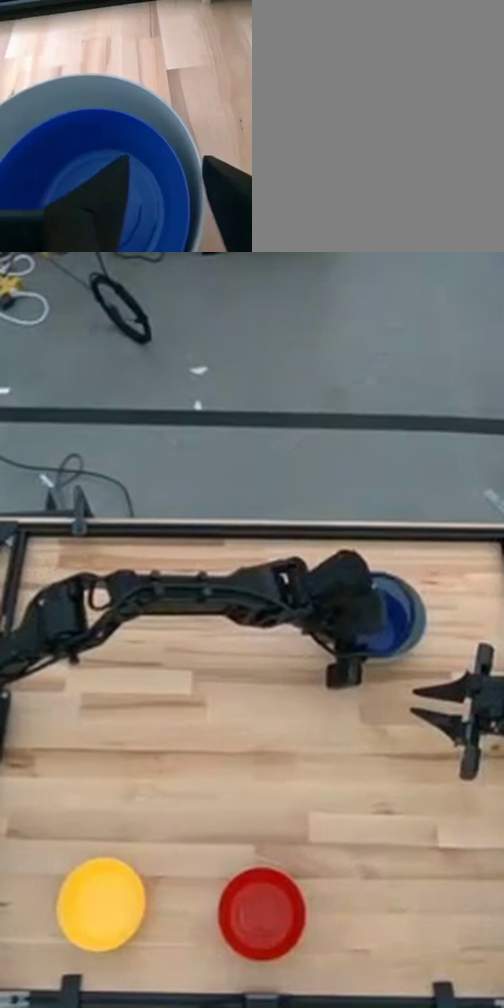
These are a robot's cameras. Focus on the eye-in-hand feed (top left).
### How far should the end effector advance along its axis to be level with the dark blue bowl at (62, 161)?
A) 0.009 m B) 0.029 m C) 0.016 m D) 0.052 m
D) 0.052 m

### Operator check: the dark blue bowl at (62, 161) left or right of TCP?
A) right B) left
B) left

